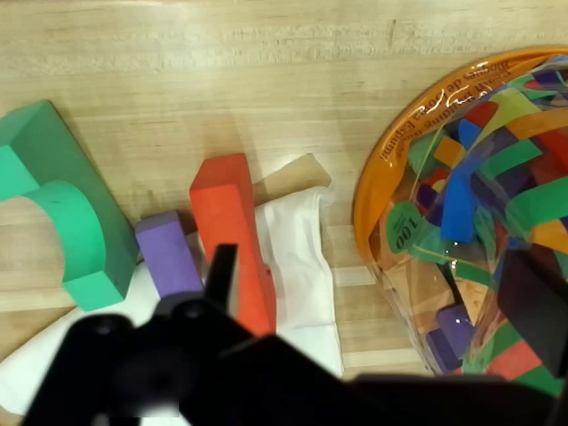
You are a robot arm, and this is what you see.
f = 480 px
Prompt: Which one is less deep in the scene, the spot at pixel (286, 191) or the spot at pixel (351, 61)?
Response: spot at pixel (351, 61)

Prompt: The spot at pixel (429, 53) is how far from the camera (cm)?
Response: 36.8

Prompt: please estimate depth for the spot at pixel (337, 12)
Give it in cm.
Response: 34.6

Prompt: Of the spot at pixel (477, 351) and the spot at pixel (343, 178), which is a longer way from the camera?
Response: spot at pixel (343, 178)

